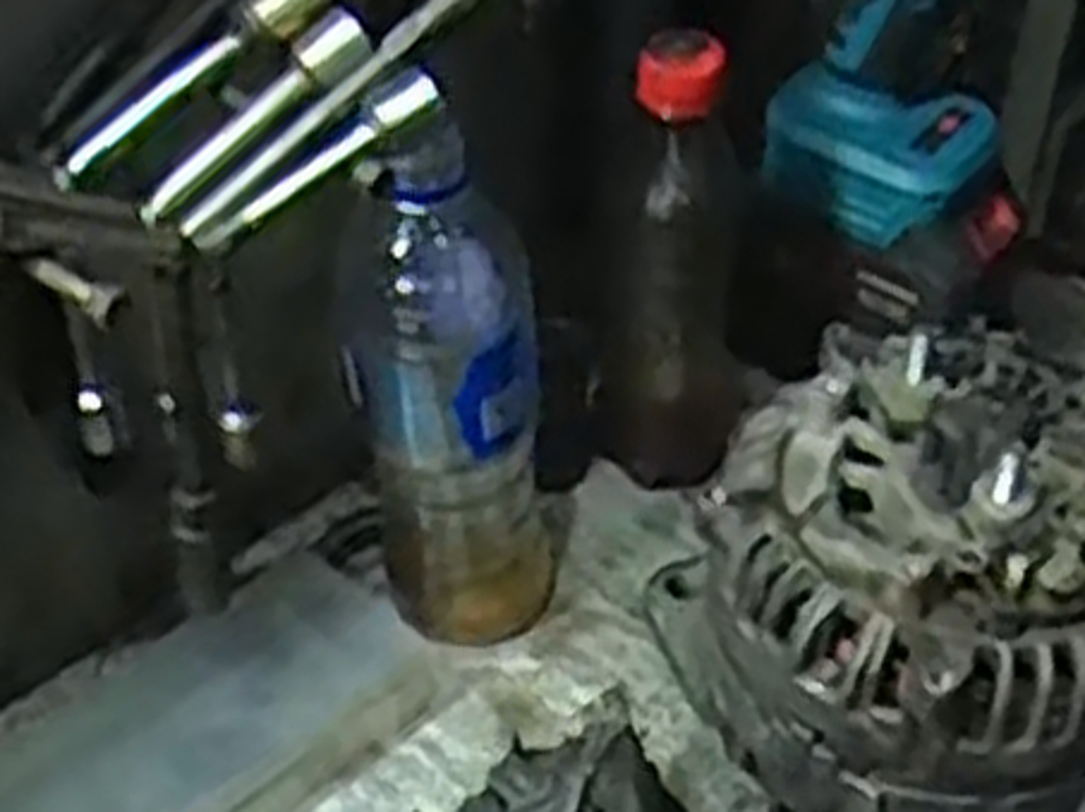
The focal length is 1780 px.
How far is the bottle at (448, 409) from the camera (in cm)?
62.0
